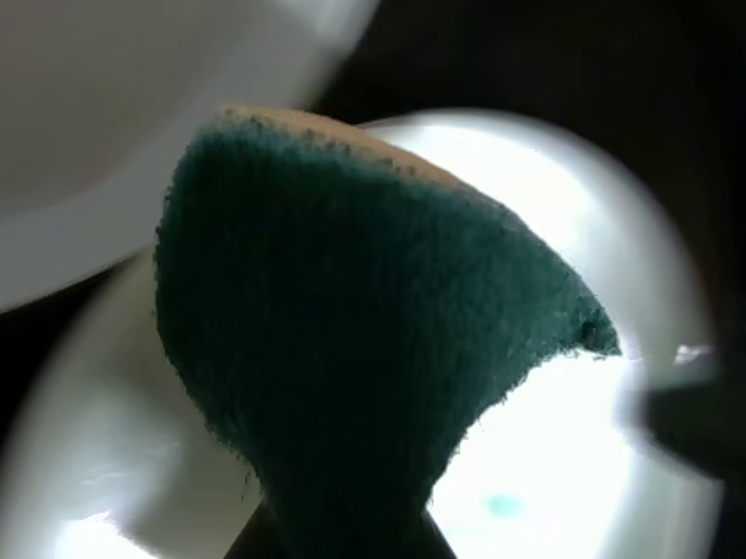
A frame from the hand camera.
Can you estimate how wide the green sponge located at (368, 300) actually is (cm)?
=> 4.9
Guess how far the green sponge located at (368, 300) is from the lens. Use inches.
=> 2.7
